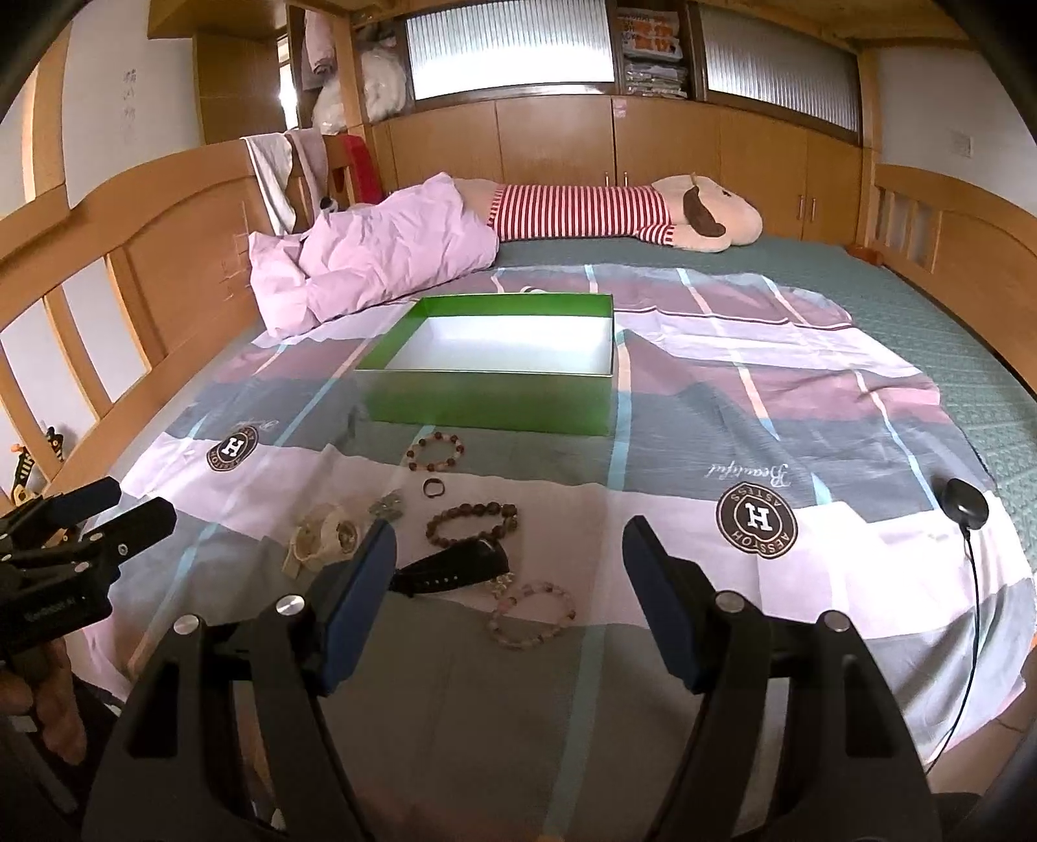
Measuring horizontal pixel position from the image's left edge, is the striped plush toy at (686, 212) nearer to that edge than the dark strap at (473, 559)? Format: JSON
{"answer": "no"}
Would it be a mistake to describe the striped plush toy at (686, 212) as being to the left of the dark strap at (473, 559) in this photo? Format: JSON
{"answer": "yes"}
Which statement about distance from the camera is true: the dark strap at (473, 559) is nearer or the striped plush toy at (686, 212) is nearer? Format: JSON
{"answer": "the dark strap is nearer"}
